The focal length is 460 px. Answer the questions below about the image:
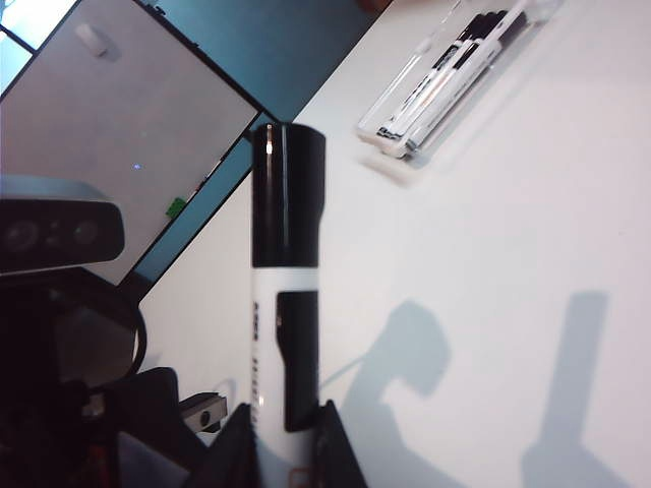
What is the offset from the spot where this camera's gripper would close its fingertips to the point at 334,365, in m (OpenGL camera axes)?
(0.011, -0.044, -0.208)

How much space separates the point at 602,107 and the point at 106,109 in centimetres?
229.3

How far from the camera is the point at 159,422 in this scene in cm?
15.8

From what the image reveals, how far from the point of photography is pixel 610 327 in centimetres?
19.0

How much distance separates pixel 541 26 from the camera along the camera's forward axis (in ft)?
1.198

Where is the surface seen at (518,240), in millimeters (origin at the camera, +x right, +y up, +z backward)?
(102, 1, -253)

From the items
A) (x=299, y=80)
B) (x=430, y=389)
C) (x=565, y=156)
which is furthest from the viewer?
(x=299, y=80)

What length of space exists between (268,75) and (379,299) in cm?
285.5

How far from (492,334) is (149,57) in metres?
2.332

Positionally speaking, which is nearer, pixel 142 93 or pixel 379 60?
pixel 379 60

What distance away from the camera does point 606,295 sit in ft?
0.653

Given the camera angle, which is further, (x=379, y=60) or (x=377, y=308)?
(x=379, y=60)

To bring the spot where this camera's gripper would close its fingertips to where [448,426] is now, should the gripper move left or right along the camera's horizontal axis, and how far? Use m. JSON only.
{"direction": "right", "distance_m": 0.063}

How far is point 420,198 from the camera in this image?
1.138 ft

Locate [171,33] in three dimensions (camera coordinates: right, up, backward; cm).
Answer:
(-74.8, 98.1, -217.6)

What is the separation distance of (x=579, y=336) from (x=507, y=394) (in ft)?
0.131

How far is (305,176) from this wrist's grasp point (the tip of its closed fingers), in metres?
0.051

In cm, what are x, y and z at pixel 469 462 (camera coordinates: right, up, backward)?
(5.9, -9.4, -19.9)

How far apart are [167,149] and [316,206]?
94.08 inches

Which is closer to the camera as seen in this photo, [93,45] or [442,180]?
[442,180]

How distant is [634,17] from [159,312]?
623 millimetres

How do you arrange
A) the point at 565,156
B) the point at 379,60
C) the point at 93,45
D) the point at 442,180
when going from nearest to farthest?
the point at 565,156, the point at 442,180, the point at 379,60, the point at 93,45

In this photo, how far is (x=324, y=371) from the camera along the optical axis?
0.307m

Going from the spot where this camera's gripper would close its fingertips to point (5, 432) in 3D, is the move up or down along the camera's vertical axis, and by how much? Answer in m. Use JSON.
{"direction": "down", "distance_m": 0.023}

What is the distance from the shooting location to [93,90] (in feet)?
6.903

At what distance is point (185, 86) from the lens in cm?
226.5

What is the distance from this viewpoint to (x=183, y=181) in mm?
2375
